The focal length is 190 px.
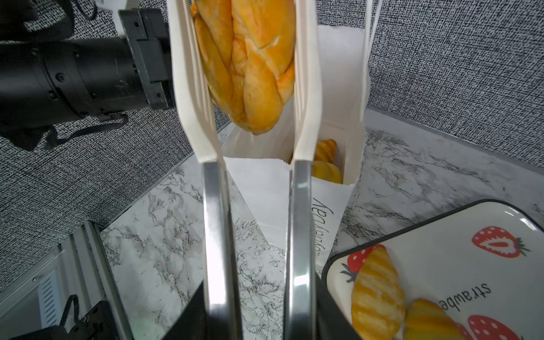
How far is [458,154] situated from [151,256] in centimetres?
69.5

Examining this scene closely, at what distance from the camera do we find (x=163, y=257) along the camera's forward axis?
0.41m

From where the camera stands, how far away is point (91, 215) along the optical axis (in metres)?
0.50

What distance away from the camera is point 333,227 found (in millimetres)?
191

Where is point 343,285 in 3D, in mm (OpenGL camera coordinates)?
(133, -191, -317)

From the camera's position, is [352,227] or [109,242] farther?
[109,242]

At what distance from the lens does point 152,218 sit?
0.47 m

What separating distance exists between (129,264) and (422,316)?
529 mm

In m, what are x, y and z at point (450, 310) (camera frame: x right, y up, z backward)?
(0.273, -0.201, -0.277)

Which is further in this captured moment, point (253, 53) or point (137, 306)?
point (137, 306)

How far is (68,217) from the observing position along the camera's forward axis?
1.532 ft

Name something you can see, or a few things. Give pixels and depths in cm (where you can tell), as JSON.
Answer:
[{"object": "white paper bag", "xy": [264, 188], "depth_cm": 19.1}, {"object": "strawberry-print tray", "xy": [441, 244], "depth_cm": 32.0}, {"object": "braided golden fake bread", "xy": [250, 67]}]

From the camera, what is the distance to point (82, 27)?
0.35 m

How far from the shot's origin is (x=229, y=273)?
6.0cm

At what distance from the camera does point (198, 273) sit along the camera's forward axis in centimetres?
37.6

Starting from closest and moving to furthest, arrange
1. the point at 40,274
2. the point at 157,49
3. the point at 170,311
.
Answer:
the point at 157,49 < the point at 170,311 < the point at 40,274

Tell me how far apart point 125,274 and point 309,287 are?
49.6 centimetres

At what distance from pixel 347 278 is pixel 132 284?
1.374ft
